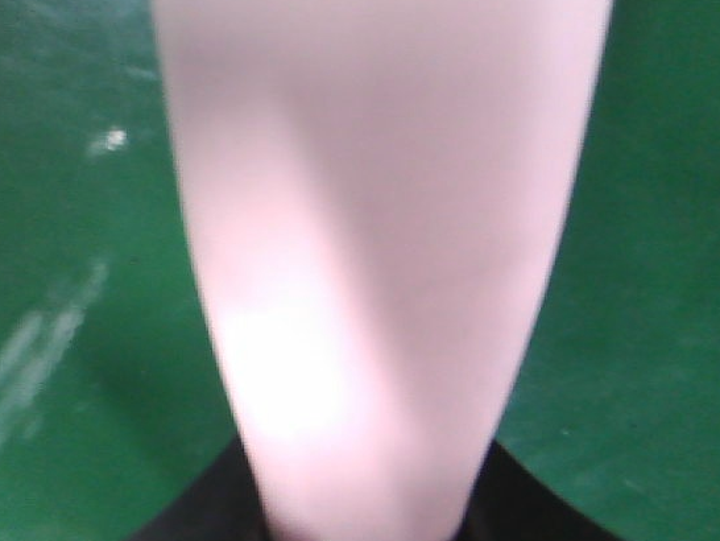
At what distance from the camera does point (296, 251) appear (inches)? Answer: around 3.1 in
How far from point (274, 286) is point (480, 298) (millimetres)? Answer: around 26 mm
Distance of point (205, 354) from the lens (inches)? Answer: around 5.9 in
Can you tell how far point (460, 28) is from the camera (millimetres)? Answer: around 68 mm
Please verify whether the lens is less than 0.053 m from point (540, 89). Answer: no
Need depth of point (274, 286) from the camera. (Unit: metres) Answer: around 0.081 m
